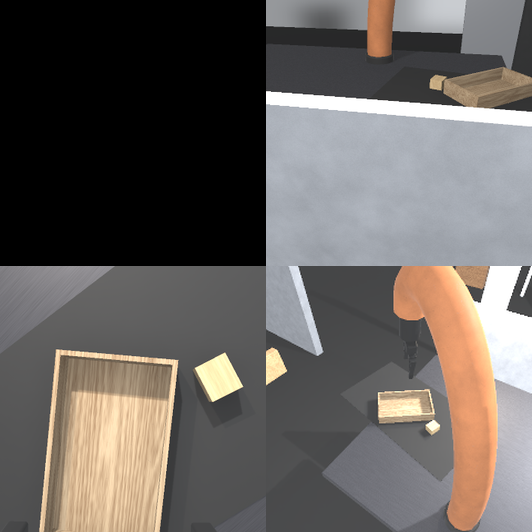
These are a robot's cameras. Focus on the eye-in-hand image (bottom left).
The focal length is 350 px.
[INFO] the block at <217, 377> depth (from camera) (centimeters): 33
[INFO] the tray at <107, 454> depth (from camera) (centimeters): 36
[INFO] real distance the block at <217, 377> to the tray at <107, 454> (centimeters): 13
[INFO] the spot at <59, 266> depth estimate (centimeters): 36
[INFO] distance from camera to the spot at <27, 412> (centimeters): 37
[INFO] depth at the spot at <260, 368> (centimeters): 35
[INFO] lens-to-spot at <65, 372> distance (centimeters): 35
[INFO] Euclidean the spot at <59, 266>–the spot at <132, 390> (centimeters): 15
